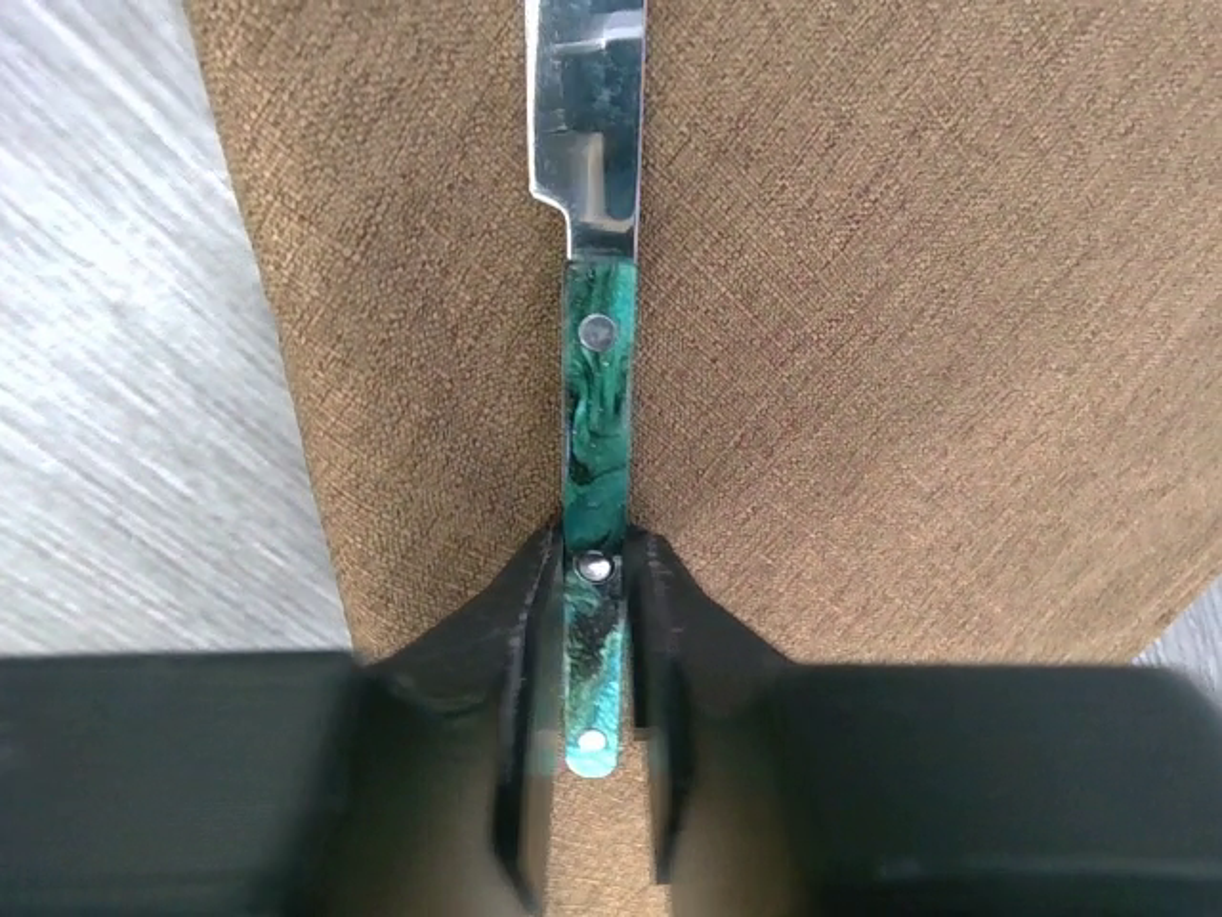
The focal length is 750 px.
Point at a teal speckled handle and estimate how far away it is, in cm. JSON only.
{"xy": [600, 285], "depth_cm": 12.1}
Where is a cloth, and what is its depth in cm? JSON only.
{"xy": [927, 409], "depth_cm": 16.2}
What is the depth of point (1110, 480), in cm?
19.0
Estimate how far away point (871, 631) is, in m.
0.19
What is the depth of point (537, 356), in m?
0.13
